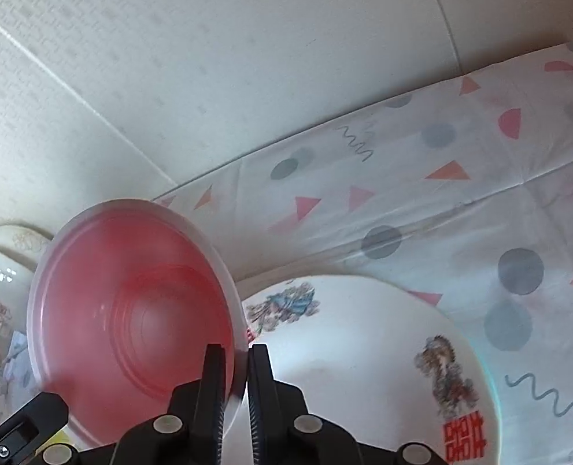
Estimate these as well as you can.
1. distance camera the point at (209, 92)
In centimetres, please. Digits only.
36.3
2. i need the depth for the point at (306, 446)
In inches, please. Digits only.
2.7
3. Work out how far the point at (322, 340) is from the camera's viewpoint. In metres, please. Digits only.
0.195
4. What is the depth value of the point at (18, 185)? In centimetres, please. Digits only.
41.4
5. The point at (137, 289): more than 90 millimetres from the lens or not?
yes
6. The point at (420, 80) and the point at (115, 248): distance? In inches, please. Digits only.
14.4
